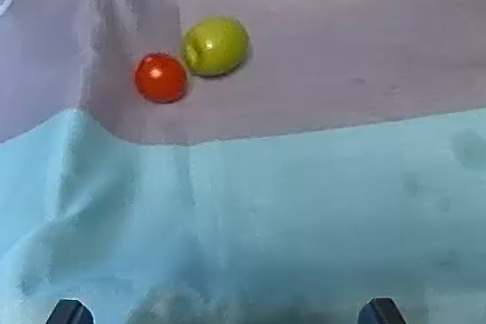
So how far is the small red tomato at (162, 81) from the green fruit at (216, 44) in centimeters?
3.8

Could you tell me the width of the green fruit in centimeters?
3.9

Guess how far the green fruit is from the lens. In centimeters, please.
30.0

